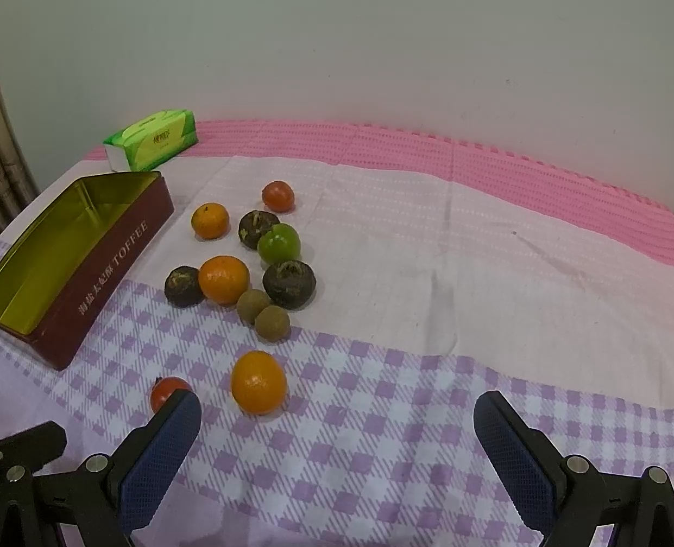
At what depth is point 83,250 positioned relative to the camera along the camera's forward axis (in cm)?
31.5

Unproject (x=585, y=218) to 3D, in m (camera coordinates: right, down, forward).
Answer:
(0.336, -0.081, 0.358)

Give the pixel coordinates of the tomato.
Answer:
(167, 390)

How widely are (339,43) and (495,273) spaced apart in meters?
0.408

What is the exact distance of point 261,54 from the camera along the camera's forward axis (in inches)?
18.24

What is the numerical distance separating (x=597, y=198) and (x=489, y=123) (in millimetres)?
209

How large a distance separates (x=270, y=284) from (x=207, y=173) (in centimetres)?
25.8

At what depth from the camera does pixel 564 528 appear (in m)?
0.039

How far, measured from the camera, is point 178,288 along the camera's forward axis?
25.0 cm

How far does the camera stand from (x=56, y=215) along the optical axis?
1.066 ft

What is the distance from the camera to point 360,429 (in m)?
0.190

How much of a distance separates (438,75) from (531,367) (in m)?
0.424

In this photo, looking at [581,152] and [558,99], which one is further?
[581,152]

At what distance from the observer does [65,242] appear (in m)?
0.328

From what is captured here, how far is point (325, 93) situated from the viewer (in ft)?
1.615

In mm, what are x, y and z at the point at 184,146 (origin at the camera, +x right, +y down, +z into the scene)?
(-248, -211, 481)

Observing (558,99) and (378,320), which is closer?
(378,320)

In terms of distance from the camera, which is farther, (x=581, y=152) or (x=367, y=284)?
(x=581, y=152)
